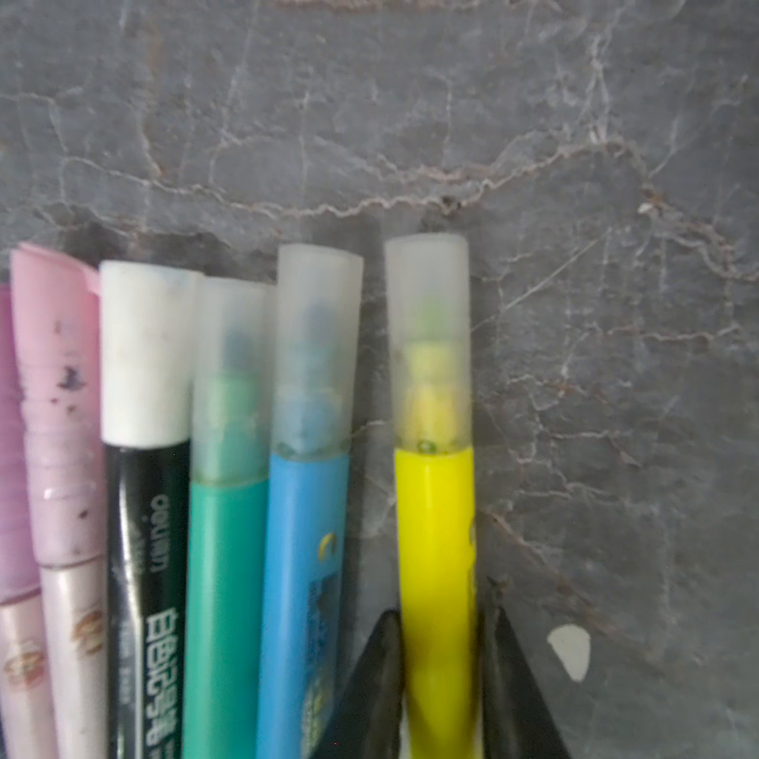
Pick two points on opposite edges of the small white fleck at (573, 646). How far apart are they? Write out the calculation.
Physical span ~ 1.1 cm
Edge pixels: (560, 625), (588, 669)
Span in pixels = sqrt((588 - 560)**2 + (669 - 625)**2) = 52 px
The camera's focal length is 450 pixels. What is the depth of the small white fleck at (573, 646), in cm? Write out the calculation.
Distance = focal length * physical span / span in pixels = 450 * 1.1 / 52 = 9.5 cm
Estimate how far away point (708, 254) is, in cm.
8.6
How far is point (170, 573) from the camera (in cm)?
8.8
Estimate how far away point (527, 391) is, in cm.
9.1
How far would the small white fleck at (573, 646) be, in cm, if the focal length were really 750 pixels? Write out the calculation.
Distance = focal length * physical span / span in pixels = 750 * 1.1 / 52 = 15.9 cm
